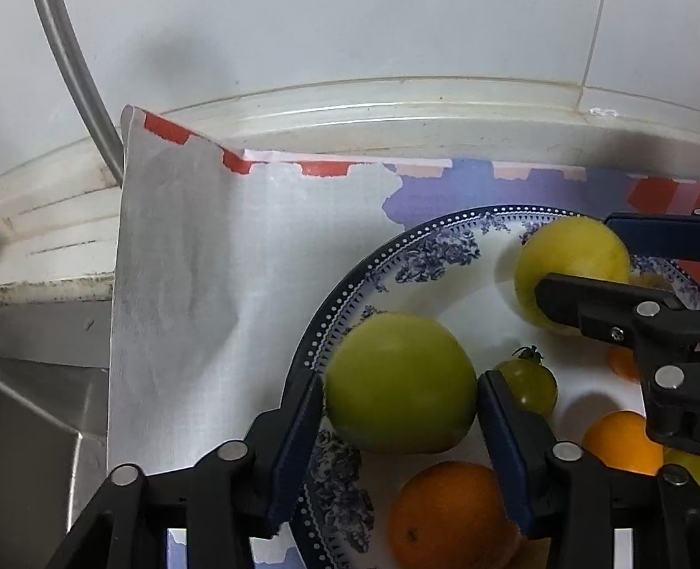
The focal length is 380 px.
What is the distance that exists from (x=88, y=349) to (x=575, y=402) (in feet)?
0.87

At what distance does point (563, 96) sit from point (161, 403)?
25.9 centimetres

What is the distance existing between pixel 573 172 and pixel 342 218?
14.3 cm

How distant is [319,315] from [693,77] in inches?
10.78

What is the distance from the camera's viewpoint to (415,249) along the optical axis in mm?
173

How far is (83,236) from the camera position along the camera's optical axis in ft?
0.77

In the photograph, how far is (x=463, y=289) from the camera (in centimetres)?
16.4

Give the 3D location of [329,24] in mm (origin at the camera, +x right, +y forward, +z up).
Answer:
(-14, 160, 129)

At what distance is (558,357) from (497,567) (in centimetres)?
9.2

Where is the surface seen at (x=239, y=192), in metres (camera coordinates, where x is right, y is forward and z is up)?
(-0.055, 0.180, 0.045)

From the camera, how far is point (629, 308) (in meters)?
0.09

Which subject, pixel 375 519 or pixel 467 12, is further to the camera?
pixel 467 12

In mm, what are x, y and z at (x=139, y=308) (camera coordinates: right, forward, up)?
(-77, 125, -9)

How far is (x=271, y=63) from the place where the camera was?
17.8 cm

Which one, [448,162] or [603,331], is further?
[448,162]

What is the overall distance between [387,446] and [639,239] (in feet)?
0.43

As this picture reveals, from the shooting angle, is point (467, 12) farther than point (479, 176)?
No

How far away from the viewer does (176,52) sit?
16.8 cm

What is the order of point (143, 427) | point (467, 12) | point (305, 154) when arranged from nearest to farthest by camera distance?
point (143, 427) < point (467, 12) < point (305, 154)

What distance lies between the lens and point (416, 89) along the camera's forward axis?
0.19 m

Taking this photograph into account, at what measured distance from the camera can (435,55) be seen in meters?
0.17

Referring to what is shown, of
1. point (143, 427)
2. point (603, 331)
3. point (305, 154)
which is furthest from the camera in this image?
point (305, 154)

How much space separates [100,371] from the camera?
190 millimetres
